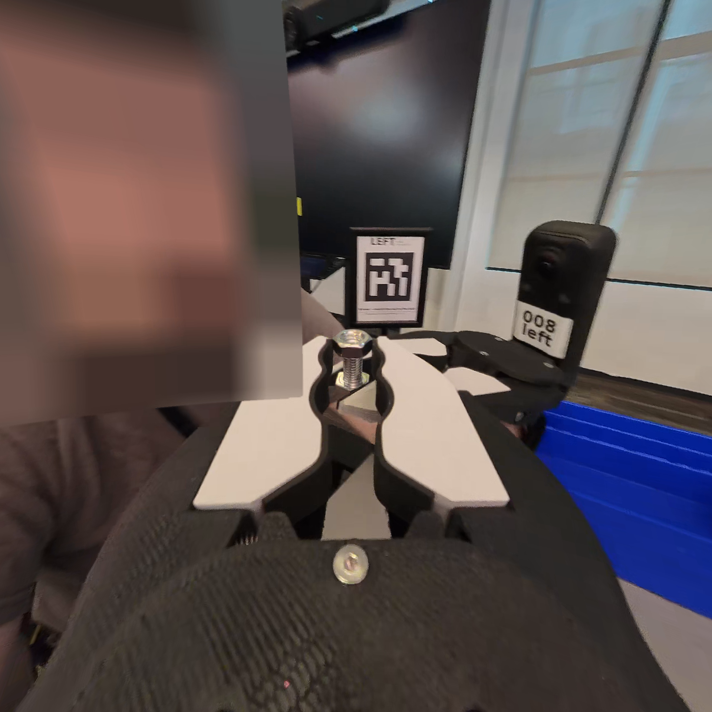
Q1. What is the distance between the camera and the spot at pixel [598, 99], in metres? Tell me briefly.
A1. From where the picture was taken, the spot at pixel [598, 99] is about 2.037 m away.

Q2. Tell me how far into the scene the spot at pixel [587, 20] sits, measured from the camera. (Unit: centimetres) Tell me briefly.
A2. The range from the camera to the spot at pixel [587, 20] is 195.4 cm.

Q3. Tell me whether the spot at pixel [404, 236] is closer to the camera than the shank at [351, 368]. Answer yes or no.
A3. no

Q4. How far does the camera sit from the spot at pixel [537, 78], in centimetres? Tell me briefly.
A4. From where the picture was taken, the spot at pixel [537, 78] is about 217.2 cm away.

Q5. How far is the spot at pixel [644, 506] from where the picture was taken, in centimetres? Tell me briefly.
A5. The spot at pixel [644, 506] sits 42.1 cm from the camera.

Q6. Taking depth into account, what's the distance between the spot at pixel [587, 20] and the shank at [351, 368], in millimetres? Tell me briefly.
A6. The estimated distance from the shank at [351, 368] to the spot at pixel [587, 20] is 3226 mm.

